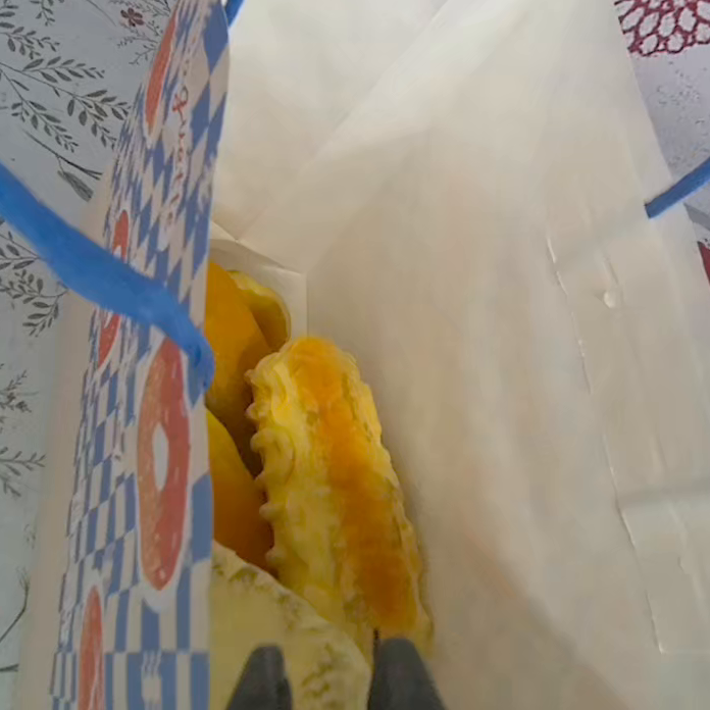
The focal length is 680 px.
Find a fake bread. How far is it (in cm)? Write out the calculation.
Pixel: (347, 561)
Opposite edges: (262, 510), (400, 488)
Apparent span = sqrt((400 - 262)**2 + (510 - 488)**2) = 140 px
True span ~ 5.8 cm
Distance = focal length * true span / apparent span = 680 * 5.8 / 140 = 28.2 cm
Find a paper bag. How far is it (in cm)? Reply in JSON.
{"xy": [435, 174], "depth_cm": 29.6}
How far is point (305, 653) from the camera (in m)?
0.218
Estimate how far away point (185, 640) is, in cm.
11.1
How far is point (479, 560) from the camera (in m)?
0.259
